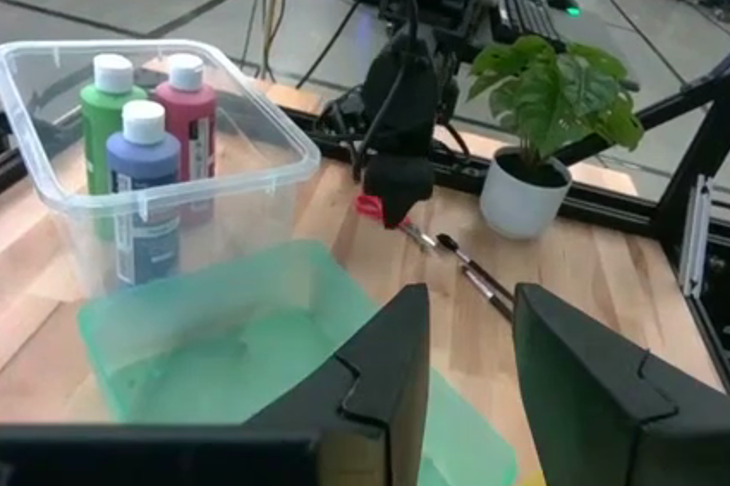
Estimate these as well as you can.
If the gripper swept sideways toward the green bottle at [103, 97], which of its sides, left or right, would the gripper reach first, as seen from the camera?
Right.
To slip past the green bottle at [103, 97] without contact, should the gripper travel along the left or right part of the frame?
Right.
To open up the sideways distance to the pink-red bottle at [184, 93], should the arm shift left or right as seen by the wrist camera?
Right.
